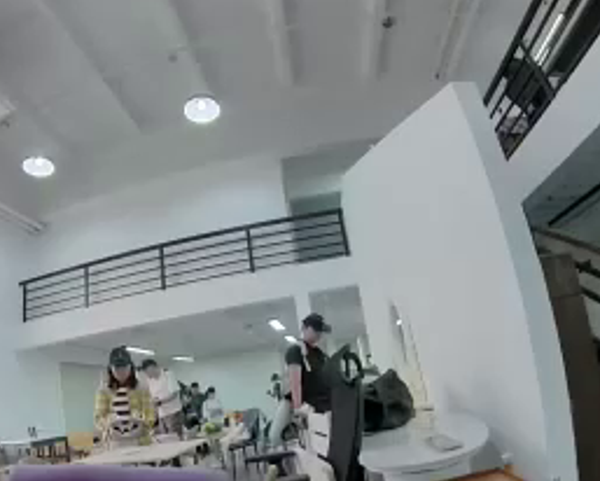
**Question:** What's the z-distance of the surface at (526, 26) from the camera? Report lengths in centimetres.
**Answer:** 242.0 centimetres

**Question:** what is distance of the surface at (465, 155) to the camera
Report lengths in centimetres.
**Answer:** 119.3 centimetres

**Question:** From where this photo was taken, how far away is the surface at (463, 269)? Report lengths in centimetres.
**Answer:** 131.5 centimetres

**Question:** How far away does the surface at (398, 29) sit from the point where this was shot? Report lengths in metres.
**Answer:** 4.539 metres

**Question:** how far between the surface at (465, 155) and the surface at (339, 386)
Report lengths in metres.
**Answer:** 0.954 metres

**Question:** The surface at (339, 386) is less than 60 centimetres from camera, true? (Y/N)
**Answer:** N

